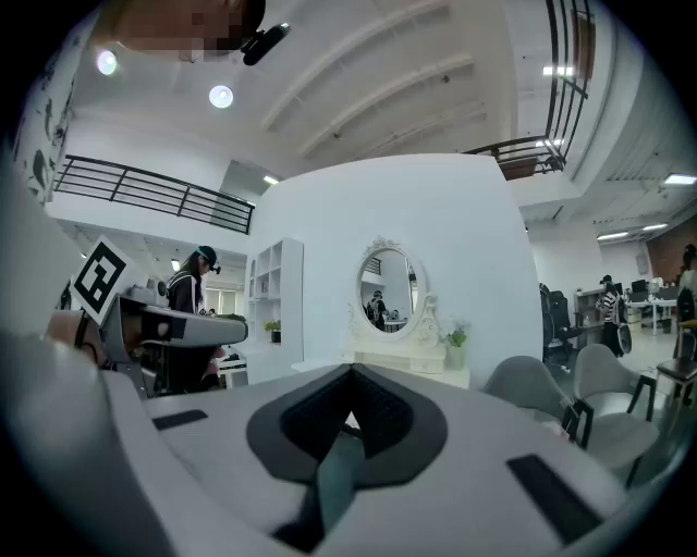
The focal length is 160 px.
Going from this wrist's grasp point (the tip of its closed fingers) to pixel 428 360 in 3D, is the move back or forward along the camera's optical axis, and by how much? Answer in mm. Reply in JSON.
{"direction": "forward", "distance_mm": 641}

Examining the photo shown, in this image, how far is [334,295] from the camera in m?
1.414

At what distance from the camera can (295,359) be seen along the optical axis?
5.091 feet

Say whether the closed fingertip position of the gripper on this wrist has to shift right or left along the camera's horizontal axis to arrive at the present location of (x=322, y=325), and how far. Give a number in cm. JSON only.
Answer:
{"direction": "left", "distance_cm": 24.9}

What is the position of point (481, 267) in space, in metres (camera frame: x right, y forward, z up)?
(0.732, 0.779, 0.076)

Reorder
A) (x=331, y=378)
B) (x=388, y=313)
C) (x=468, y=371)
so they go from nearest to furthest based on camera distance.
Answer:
(x=331, y=378), (x=468, y=371), (x=388, y=313)

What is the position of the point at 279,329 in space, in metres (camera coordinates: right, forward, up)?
(-0.749, 1.611, -0.508)

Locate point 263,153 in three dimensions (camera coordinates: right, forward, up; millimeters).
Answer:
(-2514, 3701, 3636)

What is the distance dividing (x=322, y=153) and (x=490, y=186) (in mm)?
5035

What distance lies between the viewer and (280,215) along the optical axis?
93.44 inches

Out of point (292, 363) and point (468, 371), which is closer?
point (468, 371)

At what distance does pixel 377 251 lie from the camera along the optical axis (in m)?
1.177

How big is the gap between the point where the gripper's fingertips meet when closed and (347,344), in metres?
1.205

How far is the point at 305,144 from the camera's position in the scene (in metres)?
3.899

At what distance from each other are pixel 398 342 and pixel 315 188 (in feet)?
6.330

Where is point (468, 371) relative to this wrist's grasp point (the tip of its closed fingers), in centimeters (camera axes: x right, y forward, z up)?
(60.9, 56.6, -41.2)

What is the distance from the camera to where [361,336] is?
1.154 metres

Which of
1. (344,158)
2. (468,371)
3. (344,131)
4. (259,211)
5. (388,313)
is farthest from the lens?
(344,158)

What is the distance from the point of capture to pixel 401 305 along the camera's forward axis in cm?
105.2

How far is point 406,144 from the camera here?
12.664ft

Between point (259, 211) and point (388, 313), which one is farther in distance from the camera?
point (259, 211)

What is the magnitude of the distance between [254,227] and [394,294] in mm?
3348

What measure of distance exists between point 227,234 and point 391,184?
3462mm

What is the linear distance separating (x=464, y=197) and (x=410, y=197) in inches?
14.93

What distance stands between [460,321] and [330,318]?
101.1 cm

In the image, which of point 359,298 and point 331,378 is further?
point 359,298

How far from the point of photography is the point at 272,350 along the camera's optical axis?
4.586 feet
